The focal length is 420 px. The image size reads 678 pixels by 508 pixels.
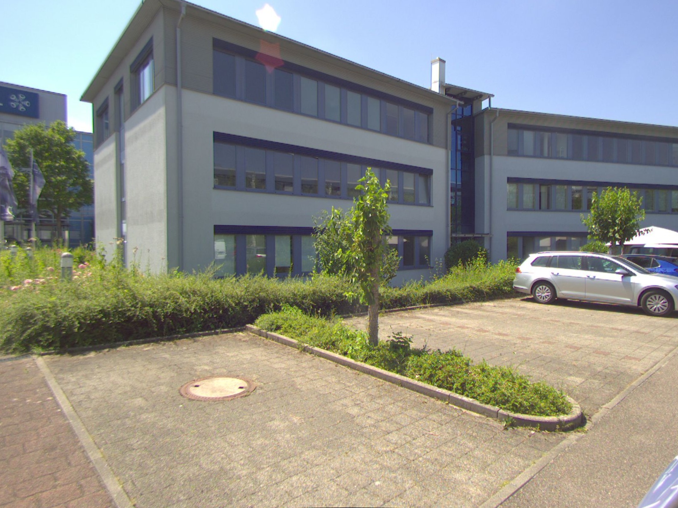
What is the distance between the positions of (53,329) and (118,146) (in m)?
16.9

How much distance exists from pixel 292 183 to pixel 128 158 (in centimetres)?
704

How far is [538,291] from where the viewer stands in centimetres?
1187

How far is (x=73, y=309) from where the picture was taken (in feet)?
18.4

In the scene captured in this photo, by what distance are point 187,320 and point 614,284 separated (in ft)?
33.2

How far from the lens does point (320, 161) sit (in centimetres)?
1803

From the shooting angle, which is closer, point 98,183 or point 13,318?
point 13,318

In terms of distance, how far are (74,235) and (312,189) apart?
35029 millimetres

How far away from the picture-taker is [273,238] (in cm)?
1671

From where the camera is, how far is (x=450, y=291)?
36.6 ft

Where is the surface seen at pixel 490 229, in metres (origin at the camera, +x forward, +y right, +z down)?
(24.83, 9.07, -1.40)

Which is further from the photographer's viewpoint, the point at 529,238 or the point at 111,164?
the point at 529,238

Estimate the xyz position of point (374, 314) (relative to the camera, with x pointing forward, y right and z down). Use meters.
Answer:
(8.87, 0.76, 1.23)

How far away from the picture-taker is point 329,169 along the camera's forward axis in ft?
60.9

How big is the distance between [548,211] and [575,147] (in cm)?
456

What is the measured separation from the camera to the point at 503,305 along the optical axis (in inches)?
427

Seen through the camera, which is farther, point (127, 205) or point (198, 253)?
point (127, 205)

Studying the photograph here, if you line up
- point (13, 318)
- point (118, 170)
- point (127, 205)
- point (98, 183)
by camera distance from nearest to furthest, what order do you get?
1. point (13, 318)
2. point (127, 205)
3. point (118, 170)
4. point (98, 183)

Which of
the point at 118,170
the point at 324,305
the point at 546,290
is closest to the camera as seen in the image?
the point at 324,305

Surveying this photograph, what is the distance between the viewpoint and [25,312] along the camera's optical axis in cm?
557

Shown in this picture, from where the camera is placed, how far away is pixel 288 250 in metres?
17.3

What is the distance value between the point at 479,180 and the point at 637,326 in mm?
18229

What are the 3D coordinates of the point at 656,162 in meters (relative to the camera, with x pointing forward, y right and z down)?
(28.00, 21.69, -6.03)
